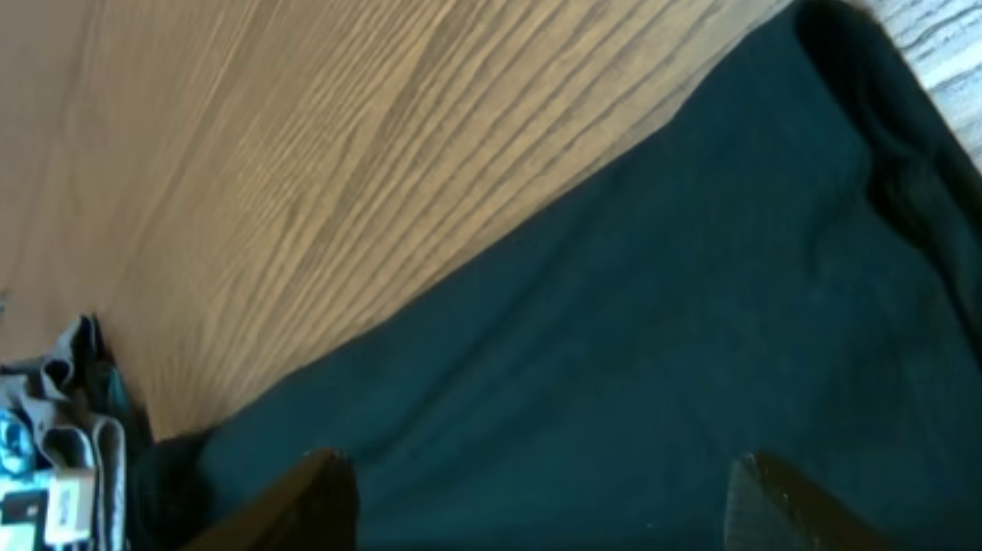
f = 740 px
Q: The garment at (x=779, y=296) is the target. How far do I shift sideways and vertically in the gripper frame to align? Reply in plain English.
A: The in-plane displacement from the gripper axis to the garment at (x=779, y=296) amounts to 6.9 cm to the right and 3.8 cm down.
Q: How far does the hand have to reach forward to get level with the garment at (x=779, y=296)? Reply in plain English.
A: Around 11.3 cm forward.
